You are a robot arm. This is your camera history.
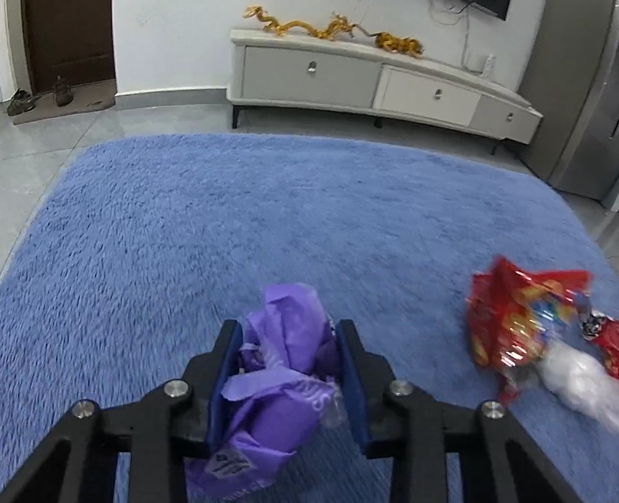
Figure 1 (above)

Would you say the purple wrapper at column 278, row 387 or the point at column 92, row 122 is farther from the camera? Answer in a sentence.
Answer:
The more distant is the point at column 92, row 122.
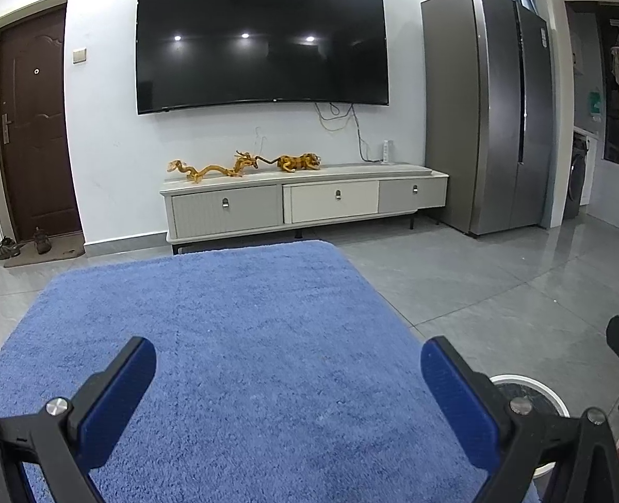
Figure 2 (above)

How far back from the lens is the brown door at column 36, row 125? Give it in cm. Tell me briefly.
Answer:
Depth: 164.4 cm.
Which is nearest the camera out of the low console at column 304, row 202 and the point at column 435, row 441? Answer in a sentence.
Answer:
That would be the point at column 435, row 441.
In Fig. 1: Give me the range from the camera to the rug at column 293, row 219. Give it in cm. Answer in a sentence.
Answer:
It's roughly 21.3 cm from the lens.
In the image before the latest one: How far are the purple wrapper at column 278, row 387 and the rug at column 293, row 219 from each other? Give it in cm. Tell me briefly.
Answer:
About 14.9 cm, straight-line.
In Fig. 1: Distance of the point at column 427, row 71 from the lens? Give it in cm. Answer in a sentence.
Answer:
It's roughly 122.4 cm from the lens.
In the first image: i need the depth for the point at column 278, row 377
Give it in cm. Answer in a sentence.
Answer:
I'd estimate 7.9 cm.
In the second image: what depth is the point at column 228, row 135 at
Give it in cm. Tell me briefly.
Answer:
172.5 cm from the camera.
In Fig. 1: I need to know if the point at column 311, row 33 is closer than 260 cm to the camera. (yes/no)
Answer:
Yes
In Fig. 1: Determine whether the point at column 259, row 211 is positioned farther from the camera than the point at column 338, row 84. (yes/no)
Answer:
No
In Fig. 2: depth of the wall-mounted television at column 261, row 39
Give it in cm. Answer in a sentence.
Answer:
It's roughly 150.8 cm from the lens.
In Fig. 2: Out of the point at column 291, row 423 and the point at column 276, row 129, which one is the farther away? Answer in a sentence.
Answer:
It would be the point at column 276, row 129.
